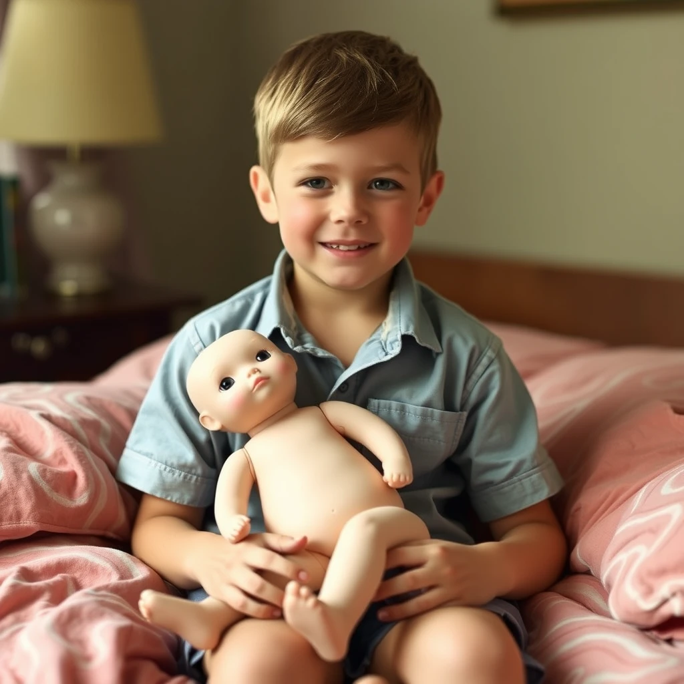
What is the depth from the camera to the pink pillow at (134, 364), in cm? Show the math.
Edge pixels: (94, 382), (174, 335)
True size parallel to the image plane ≈ 16.3 cm
Apparent size = √((174 − 94)² + (382 − 335)²) = 93 px
Focal length ≈ 970 px
Depth = focal length × true size / apparent size = 970 × 16.3 / 93 = 170.0 cm
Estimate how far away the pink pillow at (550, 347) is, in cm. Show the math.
Edge pixels: (485, 324), (602, 347)
True size parallel to the image plane ≈ 21.6 cm
Apparent size = √((602 − 485)² + (347 − 324)²) = 119 px
Depth = focal length × true size / apparent size = 970 × 21.6 / 119 = 176.1 cm
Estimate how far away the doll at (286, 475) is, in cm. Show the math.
Edge pixels: (264, 335), (197, 649)
True size parallel to the image plane ≈ 32.9 cm
Apparent size = √((264 − 197)² + (649 − 335)²) = 321 px
Depth = focal length × true size / apparent size = 970 × 32.9 / 321 = 99.4 cm
